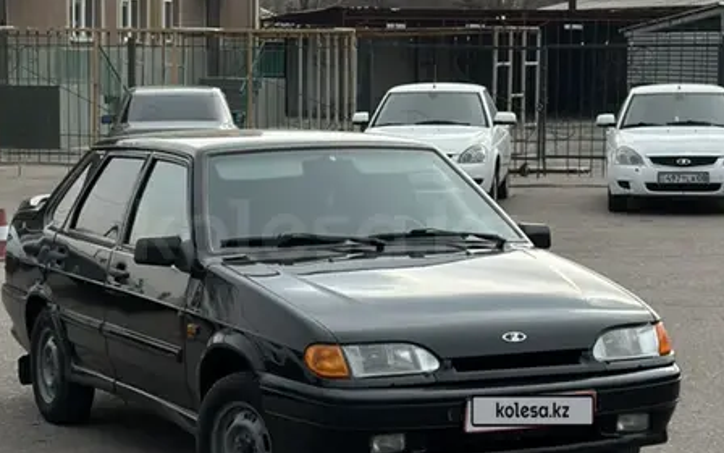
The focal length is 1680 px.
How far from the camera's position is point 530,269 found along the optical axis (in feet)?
22.1

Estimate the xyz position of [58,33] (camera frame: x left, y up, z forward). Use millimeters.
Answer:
(5259, 3352, 29128)

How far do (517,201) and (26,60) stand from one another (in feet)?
45.3

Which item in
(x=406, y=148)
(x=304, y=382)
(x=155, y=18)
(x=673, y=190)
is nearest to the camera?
(x=304, y=382)

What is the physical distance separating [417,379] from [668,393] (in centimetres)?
103

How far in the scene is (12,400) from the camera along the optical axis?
28.7ft

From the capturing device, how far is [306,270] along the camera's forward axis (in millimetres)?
6497

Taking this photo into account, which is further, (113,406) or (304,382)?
(113,406)

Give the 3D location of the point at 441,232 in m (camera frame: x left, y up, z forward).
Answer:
(-0.34, -0.02, 7.16)

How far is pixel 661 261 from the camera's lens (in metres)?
15.3

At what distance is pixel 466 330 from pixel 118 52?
96.6 ft

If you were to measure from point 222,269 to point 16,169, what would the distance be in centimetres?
2139

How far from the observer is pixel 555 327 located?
6045 mm

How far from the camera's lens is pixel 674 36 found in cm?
3025

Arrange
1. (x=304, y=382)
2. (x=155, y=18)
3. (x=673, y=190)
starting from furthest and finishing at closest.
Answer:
1. (x=155, y=18)
2. (x=673, y=190)
3. (x=304, y=382)

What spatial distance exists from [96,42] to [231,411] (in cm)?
2263

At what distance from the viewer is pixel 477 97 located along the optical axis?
21.7m

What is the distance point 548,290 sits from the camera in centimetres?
635

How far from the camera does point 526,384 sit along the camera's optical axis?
233 inches

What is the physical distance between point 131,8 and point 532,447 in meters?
35.3

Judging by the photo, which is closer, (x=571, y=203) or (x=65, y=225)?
(x=65, y=225)

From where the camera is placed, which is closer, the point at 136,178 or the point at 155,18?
the point at 136,178

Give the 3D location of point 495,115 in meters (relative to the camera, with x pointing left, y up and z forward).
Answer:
(-1.71, 1.42, 21.67)
